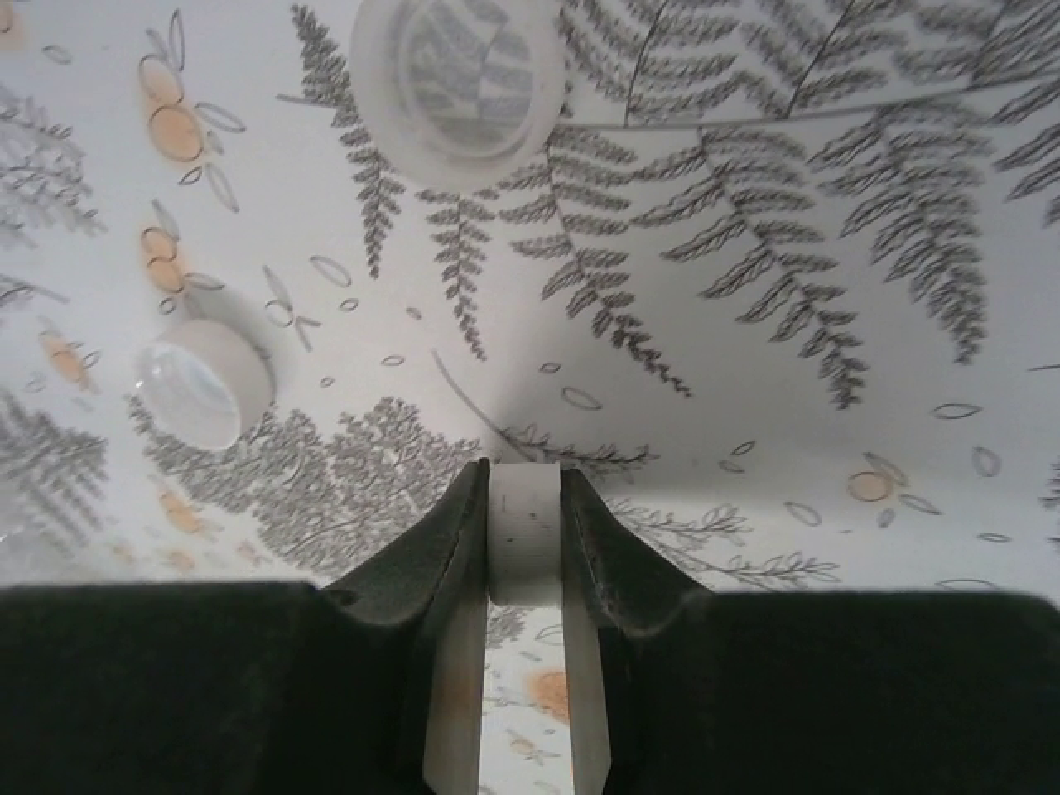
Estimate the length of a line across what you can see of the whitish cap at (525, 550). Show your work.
Actual size ≈ 2.9 cm
Edge pixels: (525, 464), (525, 607)
Size in the image = 607 - 464 = 143 px
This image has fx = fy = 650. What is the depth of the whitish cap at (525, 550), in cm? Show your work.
Depth = focal length * actual size / size in the image = 650 * 2.9 / 143 = 13.2 cm
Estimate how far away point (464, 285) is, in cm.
13.1
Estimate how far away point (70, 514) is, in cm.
23.9
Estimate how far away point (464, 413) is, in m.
0.149
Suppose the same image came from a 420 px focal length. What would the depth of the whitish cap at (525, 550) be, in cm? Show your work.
Depth = focal length * actual size / size in the image = 420 * 2.9 / 143 = 8.5 cm
